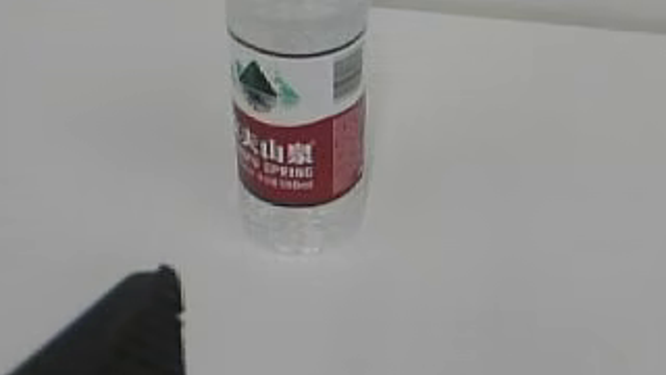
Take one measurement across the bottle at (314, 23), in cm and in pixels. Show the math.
Real size ≈ 6.1 cm
Edge pixels: (227, 23), (367, 23)
Size in the image = 367 − 227 = 140 px
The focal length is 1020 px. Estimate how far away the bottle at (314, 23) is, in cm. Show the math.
Depth = focal length × real size ÷ size in the image = 1020 × 6.1 ÷ 140 = 44.4 cm
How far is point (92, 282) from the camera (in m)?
0.490
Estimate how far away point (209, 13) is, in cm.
68.2
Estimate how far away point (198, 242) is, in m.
0.517
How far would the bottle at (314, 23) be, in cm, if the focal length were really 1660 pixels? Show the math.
Depth = focal length × real size ÷ size in the image = 1660 × 6.1 ÷ 140 = 72.3 cm
